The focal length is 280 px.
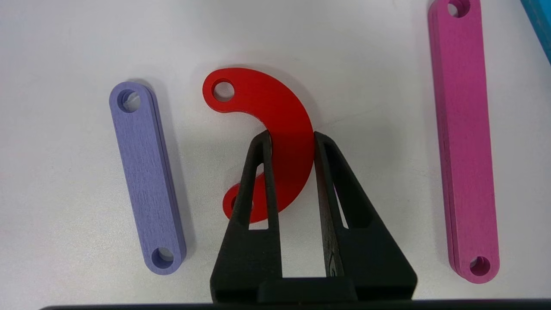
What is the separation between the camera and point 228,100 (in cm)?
12.1

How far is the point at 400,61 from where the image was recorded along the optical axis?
12.4cm

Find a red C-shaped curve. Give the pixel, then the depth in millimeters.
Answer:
[276, 107], 115 millimeters

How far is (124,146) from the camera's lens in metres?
0.122

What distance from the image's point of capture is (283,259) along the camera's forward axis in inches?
5.18

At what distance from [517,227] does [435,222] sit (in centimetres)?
3.8

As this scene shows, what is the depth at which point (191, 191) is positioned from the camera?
130 millimetres

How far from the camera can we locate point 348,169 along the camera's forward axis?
99 millimetres

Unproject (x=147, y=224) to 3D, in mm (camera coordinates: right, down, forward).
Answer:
(-57, 32, 125)

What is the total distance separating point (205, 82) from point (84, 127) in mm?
63

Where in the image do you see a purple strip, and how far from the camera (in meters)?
(146, 177), 0.123 meters

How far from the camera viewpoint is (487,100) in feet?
0.386

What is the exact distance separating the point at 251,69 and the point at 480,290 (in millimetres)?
150

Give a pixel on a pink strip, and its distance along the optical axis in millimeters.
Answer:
[465,142], 119 millimeters

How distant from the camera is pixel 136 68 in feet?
0.417

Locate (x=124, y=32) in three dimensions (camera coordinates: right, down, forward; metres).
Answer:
(-0.068, -0.055, 0.126)

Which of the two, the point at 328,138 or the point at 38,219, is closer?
the point at 328,138

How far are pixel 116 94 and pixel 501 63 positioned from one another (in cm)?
17.0
